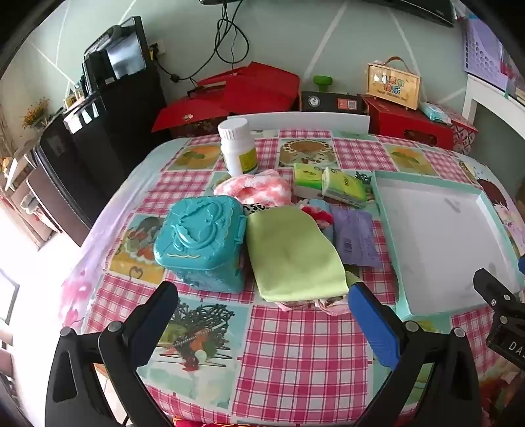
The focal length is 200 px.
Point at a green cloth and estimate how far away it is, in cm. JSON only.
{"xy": [296, 264], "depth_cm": 17.4}
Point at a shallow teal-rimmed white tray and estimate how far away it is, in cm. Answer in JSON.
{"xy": [430, 206], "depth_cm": 24.8}
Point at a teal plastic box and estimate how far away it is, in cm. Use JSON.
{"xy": [201, 235], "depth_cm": 16.2}
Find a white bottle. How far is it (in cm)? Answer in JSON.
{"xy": [238, 144], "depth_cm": 30.0}
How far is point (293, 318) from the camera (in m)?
0.189
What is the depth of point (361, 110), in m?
0.442
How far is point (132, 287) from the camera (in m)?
0.230
